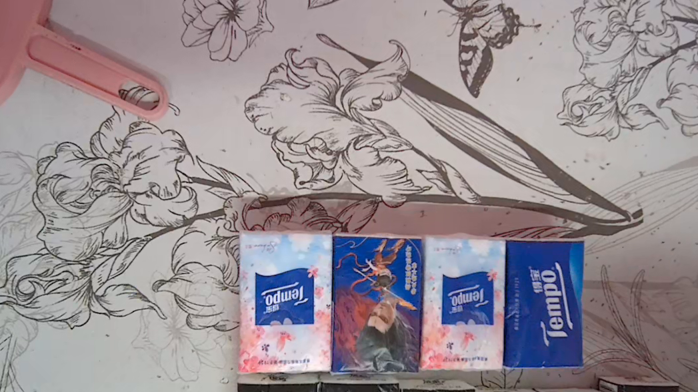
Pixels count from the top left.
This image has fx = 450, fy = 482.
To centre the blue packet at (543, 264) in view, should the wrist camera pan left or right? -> Right
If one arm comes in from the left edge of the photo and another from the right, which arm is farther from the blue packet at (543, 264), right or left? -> Left
